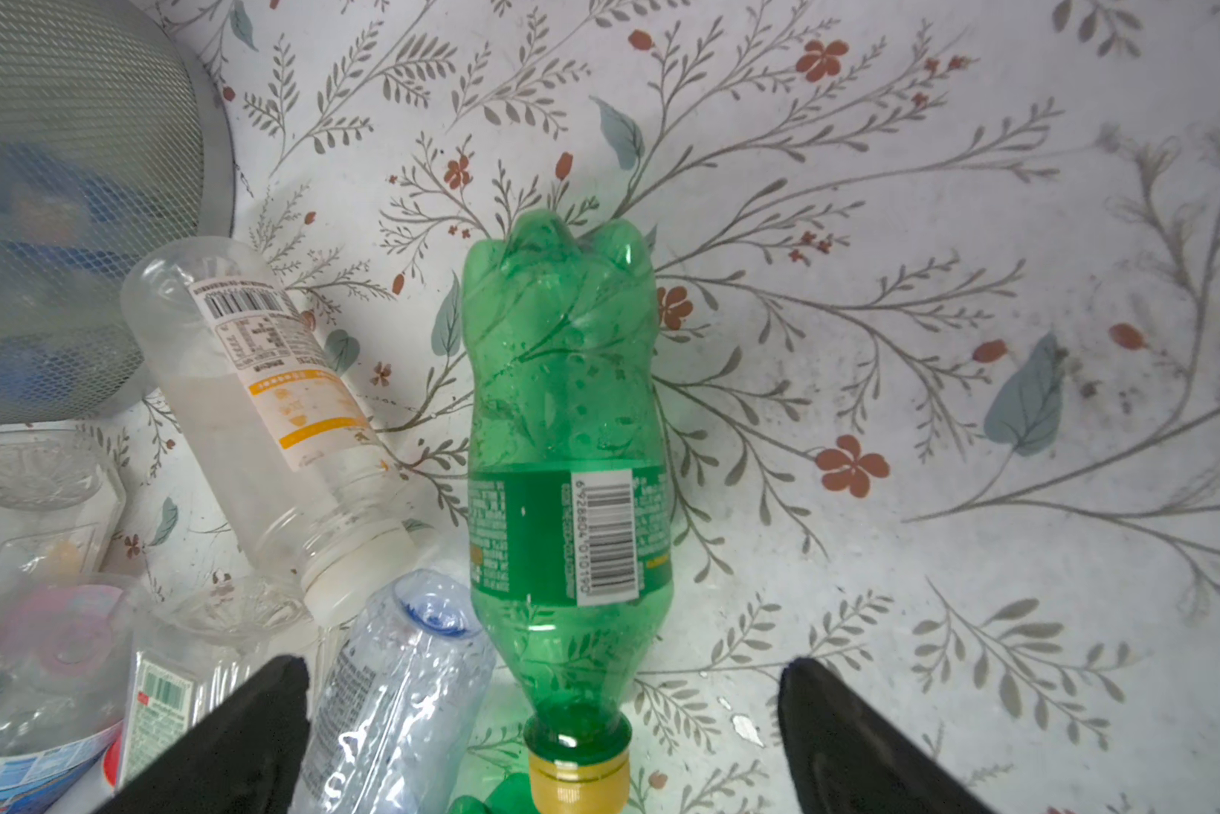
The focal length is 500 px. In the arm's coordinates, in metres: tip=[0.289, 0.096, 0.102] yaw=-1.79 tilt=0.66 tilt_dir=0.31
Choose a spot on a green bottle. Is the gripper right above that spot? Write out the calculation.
Green bottle: pixel (569, 527)
Where the gripper would land: (592, 628)
Error right in the image ~ -0.004 m
Error up in the image ~ 0.025 m
Image right, in the arm's axes = (cos(yaw), sin(yaw)) = (cos(-1.79), sin(-1.79)) = (-0.217, -0.976)
Image up, in the arm's axes = (-sin(yaw), cos(yaw)) = (0.976, -0.217)
Move = error right * image right + error up * image up = -0.004 * (-0.217, -0.976) + 0.025 * (0.976, -0.217) = (0.025, -0.002) m
Target = tip + move = (0.289, 0.096) + (0.025, -0.002) = (0.314, 0.094) m
Length of the move = sqrt(0.025**2 + (-0.002)**2) = 0.025 m
Lined up (within 0.02 m)? 0.025 >= 0.02, so no
